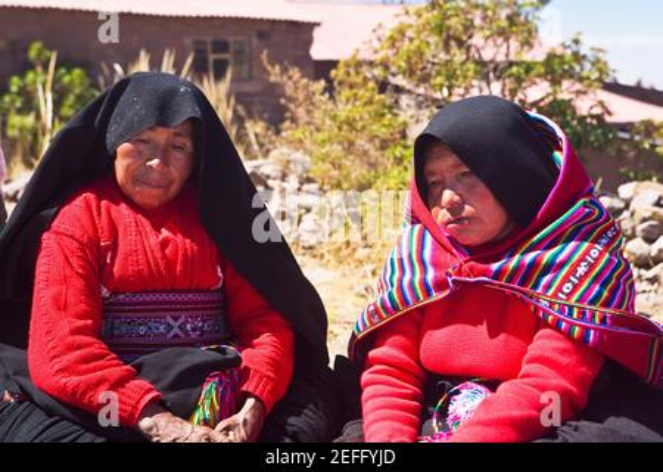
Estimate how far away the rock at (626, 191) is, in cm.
657.2
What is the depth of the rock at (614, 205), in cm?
643.4
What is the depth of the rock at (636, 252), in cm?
596.9
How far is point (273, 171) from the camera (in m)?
8.449
